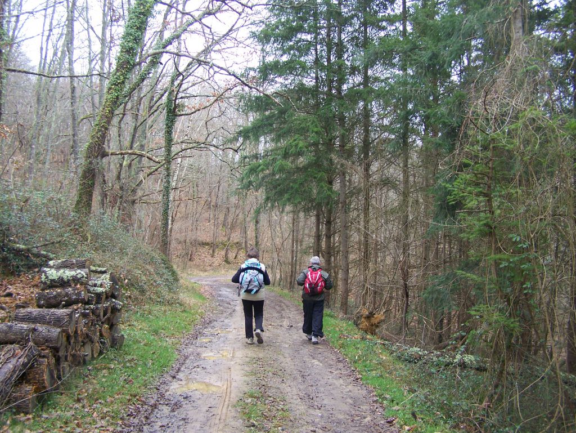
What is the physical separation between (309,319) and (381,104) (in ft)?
26.2

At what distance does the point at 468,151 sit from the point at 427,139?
4.64 meters

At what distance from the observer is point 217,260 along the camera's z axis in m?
41.4

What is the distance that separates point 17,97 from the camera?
28812mm

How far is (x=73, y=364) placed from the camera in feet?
18.3

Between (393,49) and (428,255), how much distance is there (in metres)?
6.95

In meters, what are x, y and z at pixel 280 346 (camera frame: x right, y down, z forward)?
(-0.16, 2.87, 8.91)

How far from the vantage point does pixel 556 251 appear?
503 cm

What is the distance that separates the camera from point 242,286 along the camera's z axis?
28.7 feet

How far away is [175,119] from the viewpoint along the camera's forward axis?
16688 millimetres

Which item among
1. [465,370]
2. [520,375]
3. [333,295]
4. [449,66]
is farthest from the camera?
[333,295]

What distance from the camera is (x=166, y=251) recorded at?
16.3 m

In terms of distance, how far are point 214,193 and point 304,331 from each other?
1440 inches

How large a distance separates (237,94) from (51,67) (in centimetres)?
1529

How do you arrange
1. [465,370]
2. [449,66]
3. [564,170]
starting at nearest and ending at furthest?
[564,170] → [465,370] → [449,66]

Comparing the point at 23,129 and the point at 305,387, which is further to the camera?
the point at 23,129

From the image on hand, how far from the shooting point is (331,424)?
5.10 meters

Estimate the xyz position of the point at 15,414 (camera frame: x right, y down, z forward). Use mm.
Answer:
(-2844, 2067, 4195)

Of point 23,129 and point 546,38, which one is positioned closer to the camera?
point 546,38

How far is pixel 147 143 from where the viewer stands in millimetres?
21906

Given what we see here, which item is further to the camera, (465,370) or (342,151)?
(342,151)

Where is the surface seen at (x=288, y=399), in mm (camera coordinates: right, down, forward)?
(4, 2645, 5816)

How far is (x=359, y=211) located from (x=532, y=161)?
1060cm
